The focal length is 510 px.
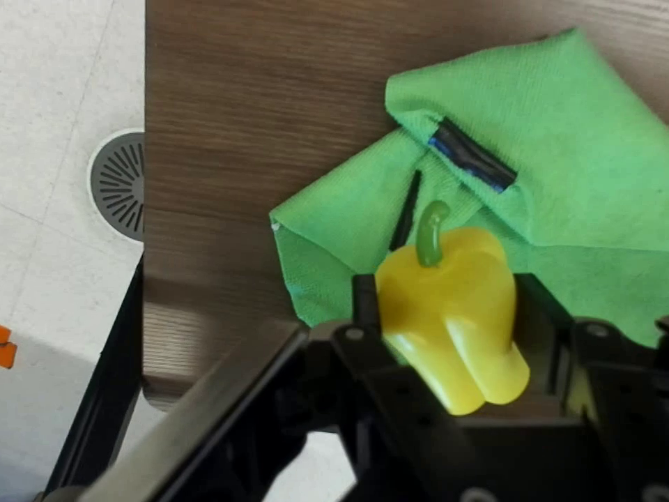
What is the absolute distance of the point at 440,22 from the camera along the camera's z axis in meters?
0.261

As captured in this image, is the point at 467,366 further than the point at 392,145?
No

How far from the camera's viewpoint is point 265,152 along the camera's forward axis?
0.953 feet

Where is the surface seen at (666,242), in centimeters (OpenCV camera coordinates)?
(19.4, -0.5, 28.8)

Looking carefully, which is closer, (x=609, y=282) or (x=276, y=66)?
(x=276, y=66)

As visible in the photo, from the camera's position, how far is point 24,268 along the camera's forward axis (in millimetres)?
1162

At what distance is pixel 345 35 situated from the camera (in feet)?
0.875

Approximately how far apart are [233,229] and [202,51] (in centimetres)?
9.9

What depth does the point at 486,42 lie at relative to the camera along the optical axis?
263mm

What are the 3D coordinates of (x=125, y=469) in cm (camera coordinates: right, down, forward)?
(-3.2, 3.4, 8.1)

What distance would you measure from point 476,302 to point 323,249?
0.166 m

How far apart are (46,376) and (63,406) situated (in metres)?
0.086

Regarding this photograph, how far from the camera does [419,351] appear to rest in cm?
14.9

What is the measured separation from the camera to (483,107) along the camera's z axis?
254 mm

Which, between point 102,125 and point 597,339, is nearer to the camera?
point 597,339

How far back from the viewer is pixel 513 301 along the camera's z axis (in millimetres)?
153

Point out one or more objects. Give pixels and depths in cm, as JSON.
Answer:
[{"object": "short green stem", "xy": [429, 242], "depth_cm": 15.5}]

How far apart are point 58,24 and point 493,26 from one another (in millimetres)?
972
